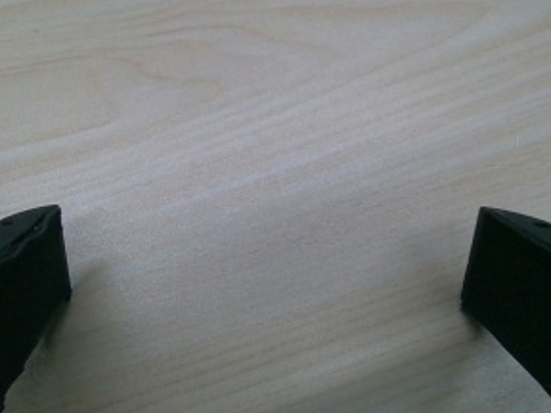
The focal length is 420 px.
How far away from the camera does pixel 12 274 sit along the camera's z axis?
63 mm

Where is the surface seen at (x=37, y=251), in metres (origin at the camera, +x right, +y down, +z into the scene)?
(-0.043, 0.008, 0.071)

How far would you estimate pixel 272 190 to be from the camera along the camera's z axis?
110mm

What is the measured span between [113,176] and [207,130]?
29mm

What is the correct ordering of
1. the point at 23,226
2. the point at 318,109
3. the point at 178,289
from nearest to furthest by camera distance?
the point at 23,226 < the point at 178,289 < the point at 318,109

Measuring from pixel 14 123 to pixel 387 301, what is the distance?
0.367 ft

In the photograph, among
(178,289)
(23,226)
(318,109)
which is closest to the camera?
(23,226)

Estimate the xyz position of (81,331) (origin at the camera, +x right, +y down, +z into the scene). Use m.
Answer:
(-0.044, 0.029, 0.090)

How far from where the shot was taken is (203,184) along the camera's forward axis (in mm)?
109

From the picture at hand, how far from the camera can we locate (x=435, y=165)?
11.8 cm

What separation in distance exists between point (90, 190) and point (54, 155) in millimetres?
16

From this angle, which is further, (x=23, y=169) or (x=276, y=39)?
(x=276, y=39)

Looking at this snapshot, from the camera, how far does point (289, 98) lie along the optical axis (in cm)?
12.4

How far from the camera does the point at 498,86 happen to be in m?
0.133

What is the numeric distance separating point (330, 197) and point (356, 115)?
1.13 inches

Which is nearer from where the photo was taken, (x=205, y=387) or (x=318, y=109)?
(x=205, y=387)

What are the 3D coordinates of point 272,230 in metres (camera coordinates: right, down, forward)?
(-0.001, 0.006, 0.105)

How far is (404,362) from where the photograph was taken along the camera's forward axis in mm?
95

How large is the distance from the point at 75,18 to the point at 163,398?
12.1cm

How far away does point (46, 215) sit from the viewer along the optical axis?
0.251 ft

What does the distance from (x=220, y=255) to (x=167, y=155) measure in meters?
0.032

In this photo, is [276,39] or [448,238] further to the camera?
[276,39]

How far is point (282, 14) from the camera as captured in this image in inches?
5.47
